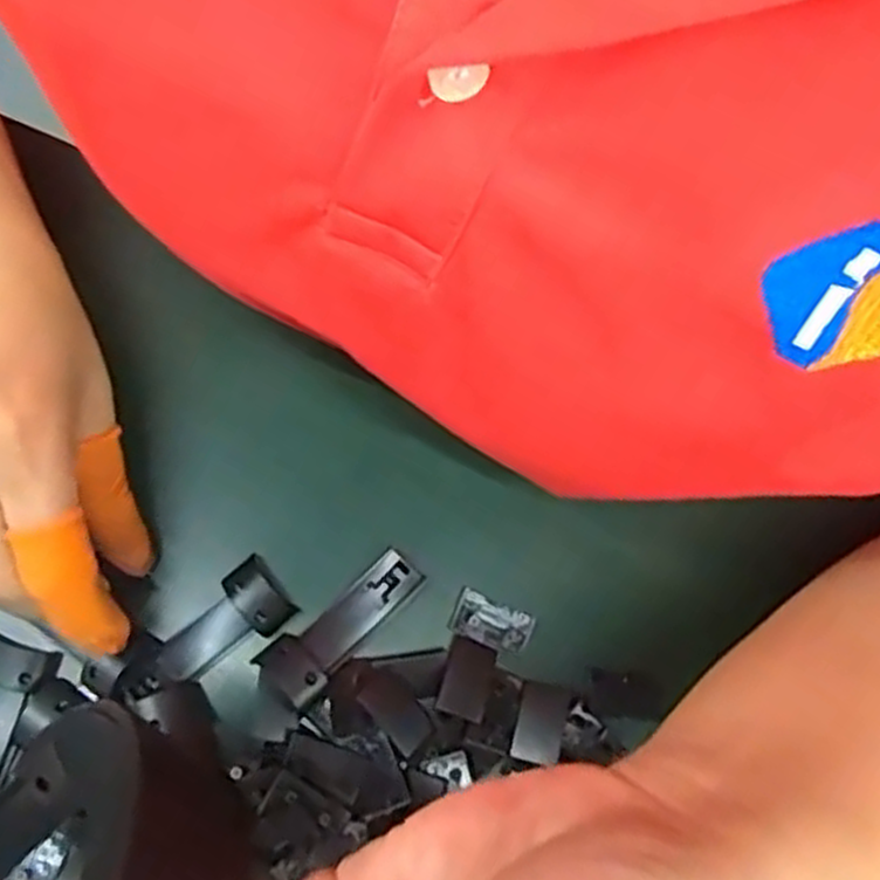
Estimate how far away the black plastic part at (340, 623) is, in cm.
30.8
